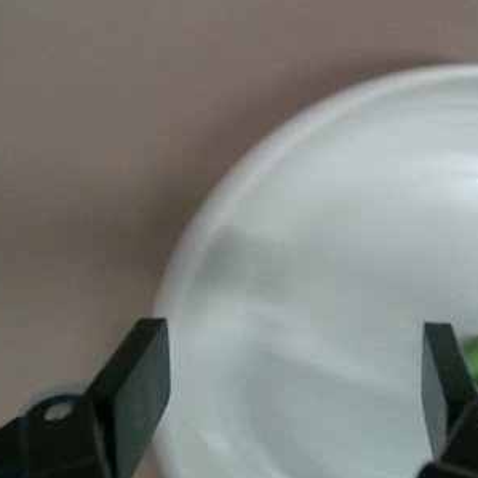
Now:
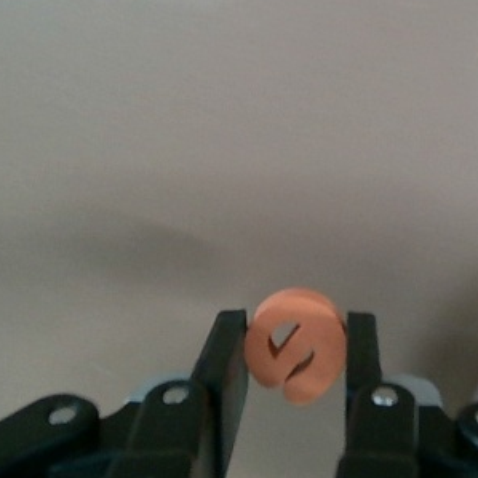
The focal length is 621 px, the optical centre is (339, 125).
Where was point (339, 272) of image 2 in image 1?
[48, 101]
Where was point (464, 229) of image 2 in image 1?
[194, 64]
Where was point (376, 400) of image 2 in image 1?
on the gripper
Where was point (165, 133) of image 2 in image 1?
out of view
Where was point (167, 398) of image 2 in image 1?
on the gripper
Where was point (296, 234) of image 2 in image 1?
out of view
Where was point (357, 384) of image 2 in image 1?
on the gripper
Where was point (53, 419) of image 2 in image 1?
on the gripper
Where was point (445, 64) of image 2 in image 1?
out of view
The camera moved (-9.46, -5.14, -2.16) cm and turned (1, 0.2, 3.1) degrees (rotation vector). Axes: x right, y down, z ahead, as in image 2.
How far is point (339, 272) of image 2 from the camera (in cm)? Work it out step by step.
In image 1: (48, 101)
Lens distortion: small
Without the rotation = (48, 101) rotated by (-1, -0.2, -3.1) degrees = (45, 128)
Disparity in x = 45 - 339 = -294 px
Pixels from centre = 45 - 339 = -294 px
Depth = (focal length · move right - pixels from centre · move ahead) / disparity = (621 · (-9.46) - (-294) · (-2.16)) / (-294) = (-5874.66 - 635.04) / (-294) = -6509.7 / (-294) = 22.1 cm
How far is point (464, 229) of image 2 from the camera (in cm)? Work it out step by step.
In image 1: (194, 64)
Lens distortion: small
Without the rotation = (194, 64) rotated by (-1, -0.2, -3.1) degrees = (189, 83)
Disparity in x = 189 - 464 = -275 px
Pixels from centre = 189 - 339 = -150 px
Depth = (focal length · move right - pixels from centre · move ahead) / disparity = (621 · (-9.46) - (-150) · (-2.16)) / (-275) = (-5874.66 - 324) / (-275) = -6198.66 / (-275) = 22.5 cm
